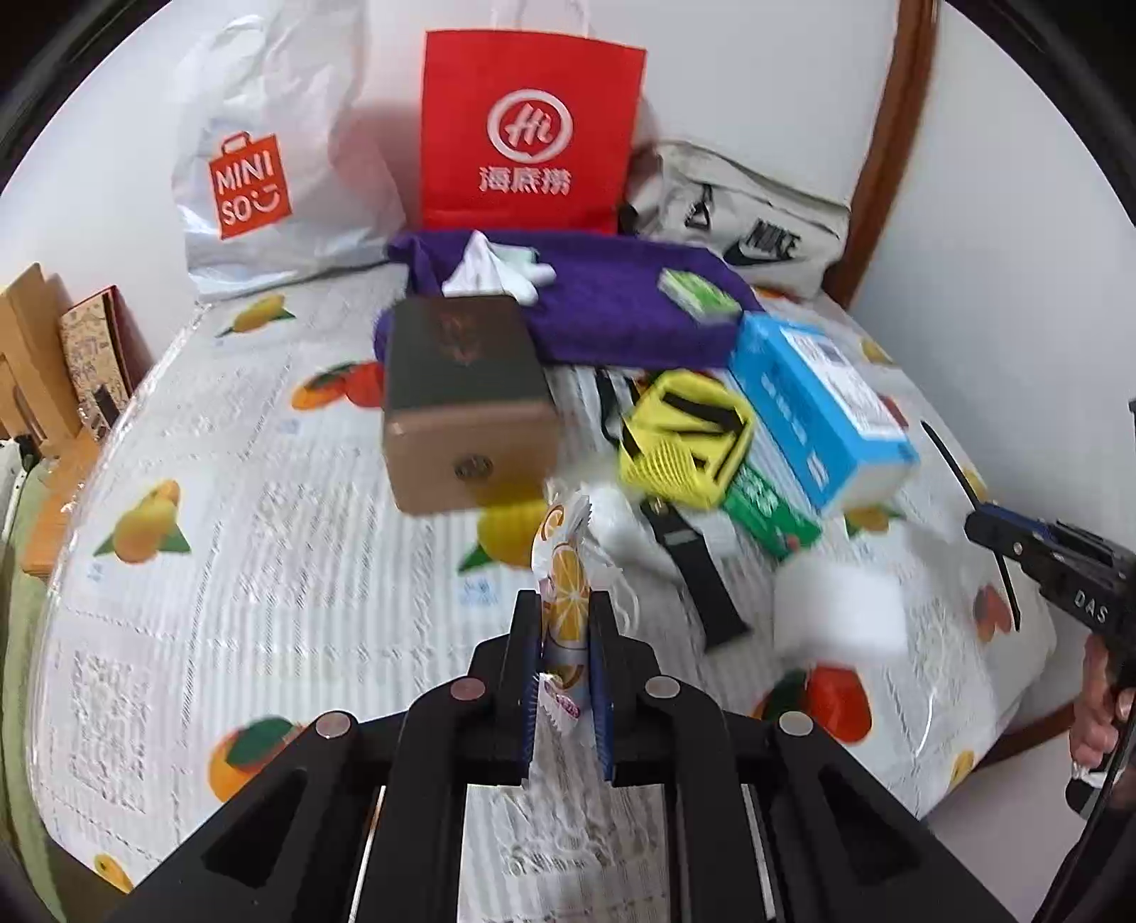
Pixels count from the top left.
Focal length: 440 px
So how far away from us is the blue tissue box at (845, 446) in this picture, in centimetres? A rough figure will do. Answer in JSON.
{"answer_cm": 22}
Guess how far the small snack packet at (558, 569) is from the lens. (in centimetres) A rough figure will do. Answer in JSON.
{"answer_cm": 12}
Grasp planning: width of the brown box at (471, 427), in centimetres? A rough figure will do. Answer in JSON.
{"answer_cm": 7}
How far away does the fruit-patterned table cover at (242, 581) sit from the point where this was shot, in centimetres? A rough figure will do. Answer in JSON.
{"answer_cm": 17}
